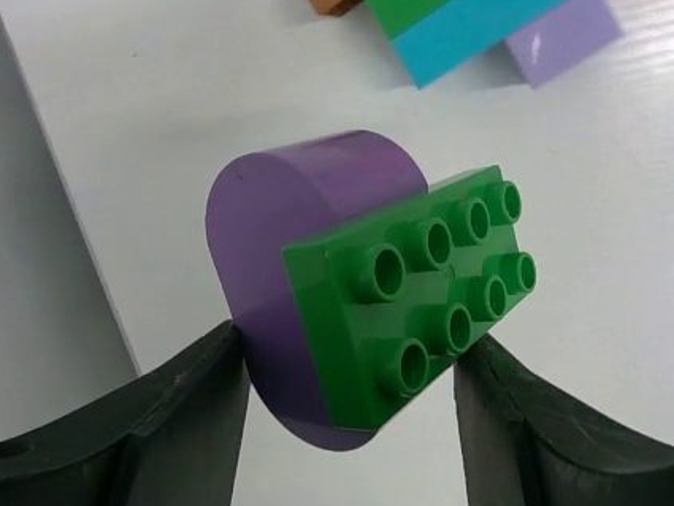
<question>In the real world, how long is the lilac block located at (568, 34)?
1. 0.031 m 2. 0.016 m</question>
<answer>1. 0.031 m</answer>
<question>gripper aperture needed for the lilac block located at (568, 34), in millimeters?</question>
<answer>18 mm</answer>
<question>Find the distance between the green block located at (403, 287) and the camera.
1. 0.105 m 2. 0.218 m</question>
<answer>1. 0.105 m</answer>
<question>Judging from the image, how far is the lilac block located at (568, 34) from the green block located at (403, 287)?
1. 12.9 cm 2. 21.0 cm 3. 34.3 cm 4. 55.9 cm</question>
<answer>1. 12.9 cm</answer>
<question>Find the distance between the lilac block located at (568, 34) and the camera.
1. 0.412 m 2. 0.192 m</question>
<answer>2. 0.192 m</answer>
